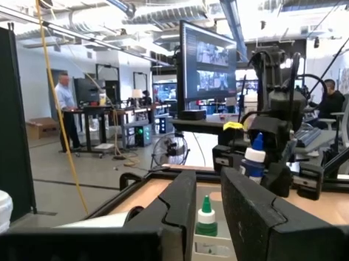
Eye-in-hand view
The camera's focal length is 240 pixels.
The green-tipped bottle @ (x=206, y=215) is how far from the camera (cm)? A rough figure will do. 34 cm
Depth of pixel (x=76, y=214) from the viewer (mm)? 2242 mm
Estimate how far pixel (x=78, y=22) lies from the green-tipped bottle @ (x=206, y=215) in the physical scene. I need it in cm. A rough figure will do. 487 cm
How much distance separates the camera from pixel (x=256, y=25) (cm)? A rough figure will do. 452 cm
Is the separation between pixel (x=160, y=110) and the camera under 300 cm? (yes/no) no
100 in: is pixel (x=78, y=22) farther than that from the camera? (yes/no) yes
